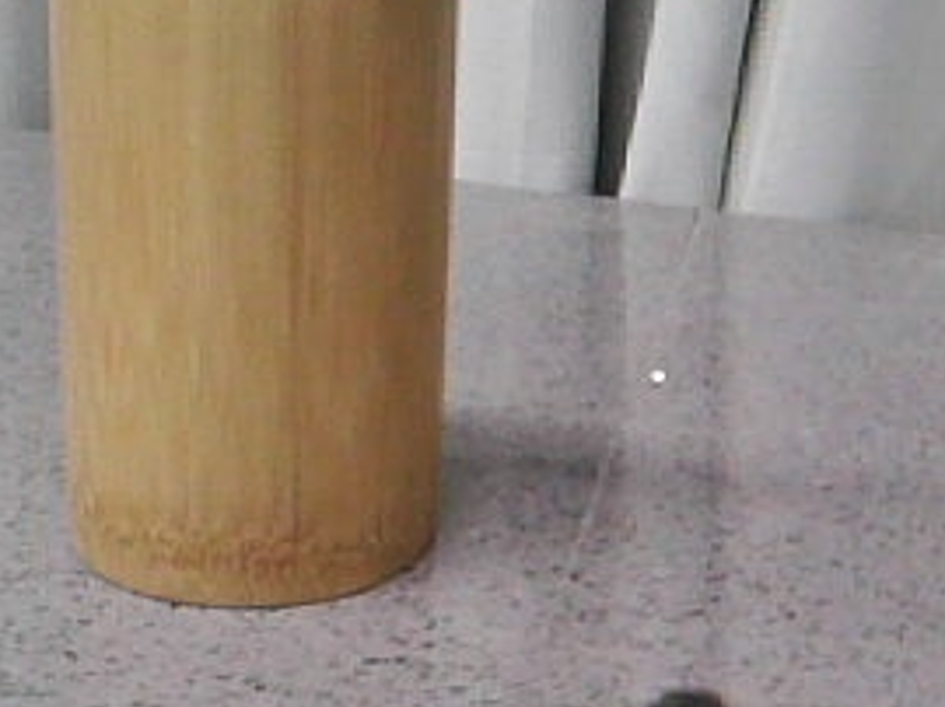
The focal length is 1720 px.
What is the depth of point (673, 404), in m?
0.476
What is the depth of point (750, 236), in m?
0.641
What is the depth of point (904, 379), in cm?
51.0
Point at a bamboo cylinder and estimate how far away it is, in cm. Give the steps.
Location: (253, 71)
Edges: (61, 262), (446, 262)
Size in pixels = 446 - 61 = 385 px
Real size ≈ 7.4 cm
Depth = focal length * real size / size in pixels = 1720 * 7.4 / 385 = 33.1 cm
